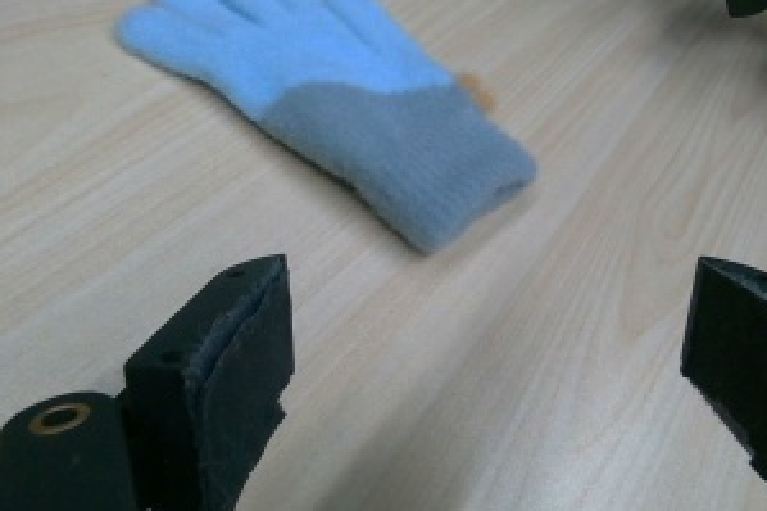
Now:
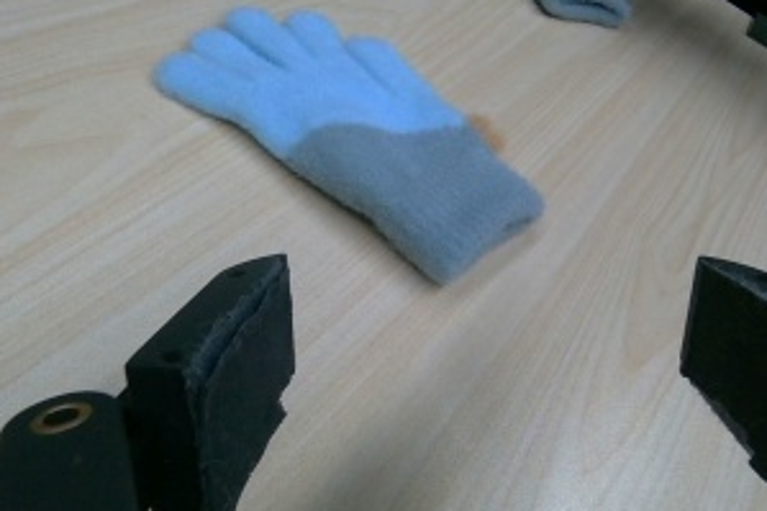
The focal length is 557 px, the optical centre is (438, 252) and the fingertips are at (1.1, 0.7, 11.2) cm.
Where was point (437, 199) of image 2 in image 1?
[422, 162]
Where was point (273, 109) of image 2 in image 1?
[246, 67]
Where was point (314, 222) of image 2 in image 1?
[291, 188]
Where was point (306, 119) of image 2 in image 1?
[282, 78]
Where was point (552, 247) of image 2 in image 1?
[546, 213]
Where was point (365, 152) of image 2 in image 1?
[346, 113]
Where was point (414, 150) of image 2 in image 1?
[398, 111]
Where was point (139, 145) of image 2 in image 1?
[100, 106]
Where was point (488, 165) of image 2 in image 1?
[478, 127]
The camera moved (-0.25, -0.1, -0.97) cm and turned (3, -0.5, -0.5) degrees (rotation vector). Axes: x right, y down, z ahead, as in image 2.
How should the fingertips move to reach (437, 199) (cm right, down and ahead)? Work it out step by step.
Same point in image 1: (422, 162)
Lens distortion: small
Corrected for the turn = (422, 162) rotated by (-3, 0.5, 0.5) degrees = (428, 192)
Shift in x = 428 - 437 = -9 px, too small to triangulate
Depth ≈ 17.1 cm
Right of the camera = (x - centre x) × depth / focal length = (437 - 438) × 17.1 / 557 = 0.0 cm
Down from the camera = (y - centre y) × depth / focal length = (199 - 252) × 17.1 / 557 = -1.6 cm
From the fingertips = (right, down, depth) - fingertips = (0.0, -1.6, 17.1) - (1.1, 0.7, 11.2) = (-1.1, -2.3, 5.9) cm
If I closed now, would that point be between the fingertips? no
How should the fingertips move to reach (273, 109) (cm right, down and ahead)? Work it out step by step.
Same point in image 1: (246, 67)
Lens distortion: small
Corrected for the turn = (246, 67) rotated by (-3, 0.5, 0.5) degrees = (256, 98)
Shift in x = 256 - 273 = -17 px
Pixels from centre = 256 - 438 = -182 px
Depth = (focal length × move right - pixels from centre × move ahead) / shift = (557 × (-0.25) - (-182) × (-0.97)) / (-17) = (-139.25 - 176.54) / (-17) = -315.79 / (-17) = 18.6 cm
Right of the camera = (x - centre x) × depth / focal length = (273 - 438) × 18.6 / 557 = -5.5 cm
Down from the camera = (y - centre y) × depth / focal length = (109 - 252) × 18.6 / 557 = -4.8 cm
From the fingertips = (right, down, depth) - fingertips = (-5.5, -4.8, 18.6) - (1.1, 0.7, 11.2) = (-6.6, -5.5, 7.4) cm
If I closed now, would that point be between the fingertips? no
